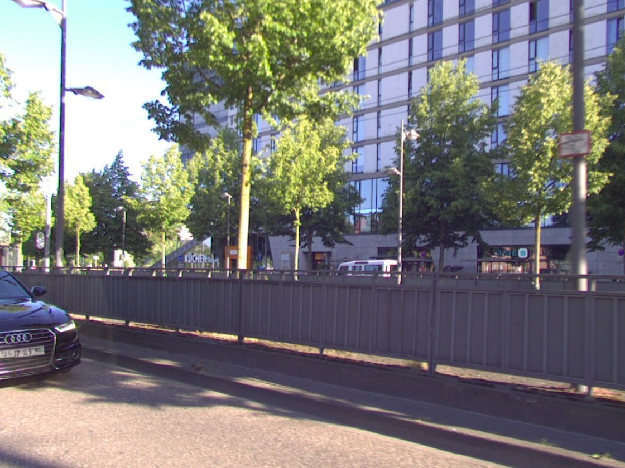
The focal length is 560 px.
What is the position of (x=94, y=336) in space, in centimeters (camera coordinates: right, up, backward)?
(-371, -169, -948)

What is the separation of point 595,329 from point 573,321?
170 millimetres

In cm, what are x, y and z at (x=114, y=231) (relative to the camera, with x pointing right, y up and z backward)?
(-2046, 22, -5799)

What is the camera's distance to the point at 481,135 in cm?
3216

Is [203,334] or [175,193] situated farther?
[175,193]

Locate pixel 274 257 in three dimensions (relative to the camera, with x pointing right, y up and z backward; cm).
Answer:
(-409, -251, -6019)

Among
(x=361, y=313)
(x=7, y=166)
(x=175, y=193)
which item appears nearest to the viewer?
(x=361, y=313)

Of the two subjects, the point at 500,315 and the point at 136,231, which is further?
the point at 136,231

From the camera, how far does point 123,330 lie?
8758 mm

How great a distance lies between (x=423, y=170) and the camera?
3170cm

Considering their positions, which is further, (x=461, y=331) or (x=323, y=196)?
(x=323, y=196)

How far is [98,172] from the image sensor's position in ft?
200

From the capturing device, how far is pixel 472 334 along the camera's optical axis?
5.01 m

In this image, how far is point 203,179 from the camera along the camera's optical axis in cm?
4398

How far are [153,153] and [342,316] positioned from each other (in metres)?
25.9

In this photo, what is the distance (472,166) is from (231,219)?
63.9ft

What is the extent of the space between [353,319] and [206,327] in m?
2.59

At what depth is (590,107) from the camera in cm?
451

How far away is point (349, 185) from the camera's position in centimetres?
3689

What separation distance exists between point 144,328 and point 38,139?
890 centimetres

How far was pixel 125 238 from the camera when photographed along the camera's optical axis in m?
57.7

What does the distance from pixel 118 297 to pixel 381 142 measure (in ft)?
144

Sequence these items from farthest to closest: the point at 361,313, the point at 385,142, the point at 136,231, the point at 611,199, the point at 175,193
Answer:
the point at 136,231
the point at 385,142
the point at 175,193
the point at 611,199
the point at 361,313
